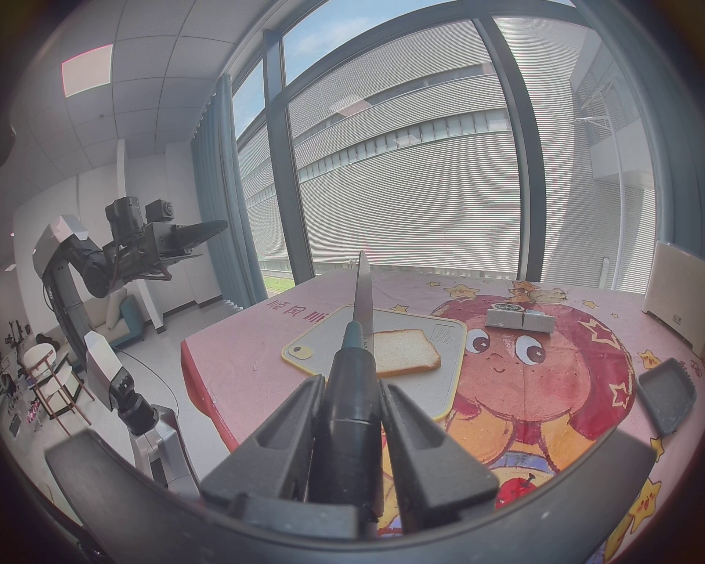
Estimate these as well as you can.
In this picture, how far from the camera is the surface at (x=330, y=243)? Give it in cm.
Around 138.5 cm
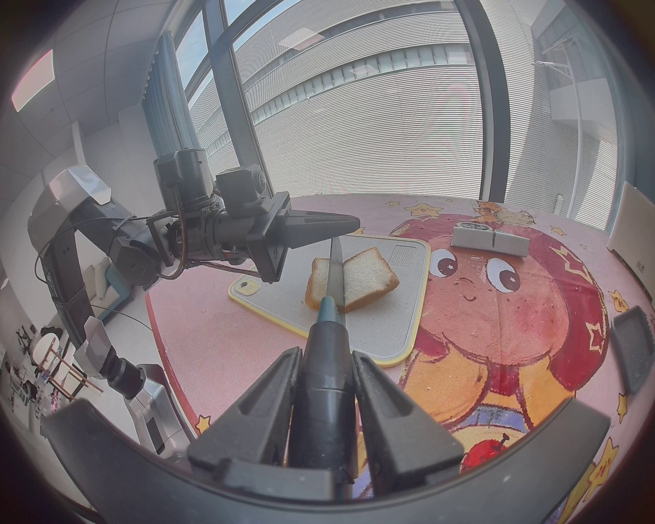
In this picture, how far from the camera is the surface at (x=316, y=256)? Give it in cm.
Around 27.9 cm
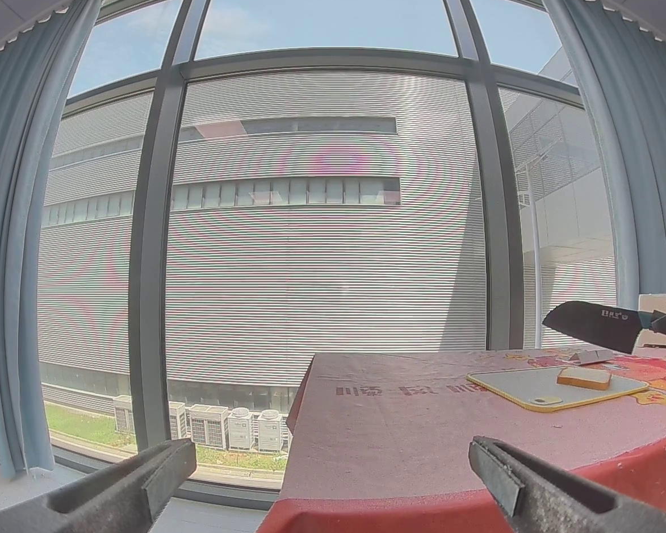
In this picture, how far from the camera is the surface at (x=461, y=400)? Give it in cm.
Around 34.5 cm
